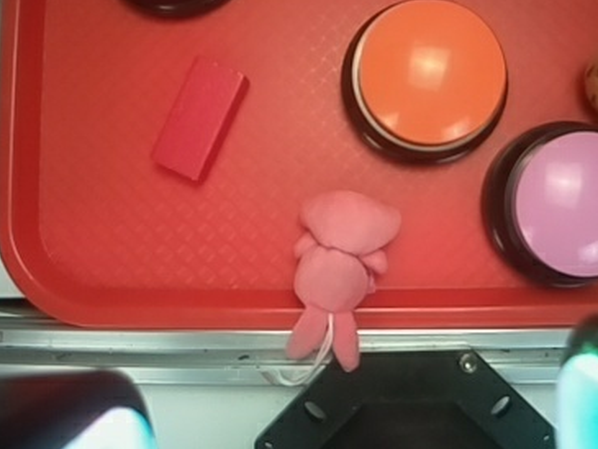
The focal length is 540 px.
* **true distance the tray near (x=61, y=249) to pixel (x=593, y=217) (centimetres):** 27.4
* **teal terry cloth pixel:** not in this picture
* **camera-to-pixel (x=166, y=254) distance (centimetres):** 29.6
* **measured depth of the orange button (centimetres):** 25.0
